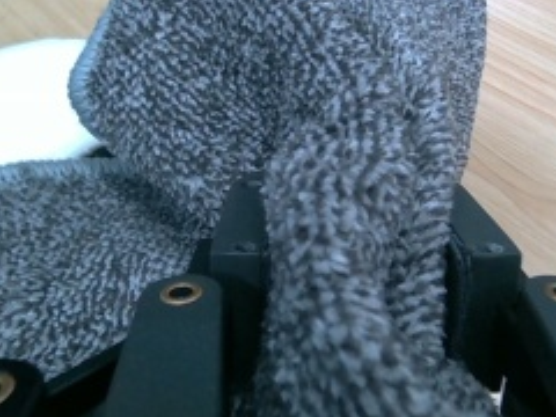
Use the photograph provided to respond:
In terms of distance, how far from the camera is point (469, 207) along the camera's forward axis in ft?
0.293

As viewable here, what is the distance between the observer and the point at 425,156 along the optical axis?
0.086 meters

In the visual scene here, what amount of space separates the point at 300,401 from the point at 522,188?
22.7 centimetres

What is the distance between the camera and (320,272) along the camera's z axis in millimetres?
71

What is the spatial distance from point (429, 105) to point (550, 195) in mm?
195

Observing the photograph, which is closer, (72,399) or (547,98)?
(72,399)

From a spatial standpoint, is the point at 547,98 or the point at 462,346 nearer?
the point at 462,346

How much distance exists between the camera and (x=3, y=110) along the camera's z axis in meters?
0.192

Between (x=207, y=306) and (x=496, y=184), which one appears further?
(x=496, y=184)

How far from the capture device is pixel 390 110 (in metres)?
0.087

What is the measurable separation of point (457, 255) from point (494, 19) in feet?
0.973

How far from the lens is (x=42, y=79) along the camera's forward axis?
0.197 metres

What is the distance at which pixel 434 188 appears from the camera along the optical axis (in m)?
0.084

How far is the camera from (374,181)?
0.079 m

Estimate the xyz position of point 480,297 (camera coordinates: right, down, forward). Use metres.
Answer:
(0.031, 0.014, 0.076)

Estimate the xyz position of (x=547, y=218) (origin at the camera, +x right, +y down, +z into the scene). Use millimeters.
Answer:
(134, 5, 243)

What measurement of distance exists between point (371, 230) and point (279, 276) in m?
0.016
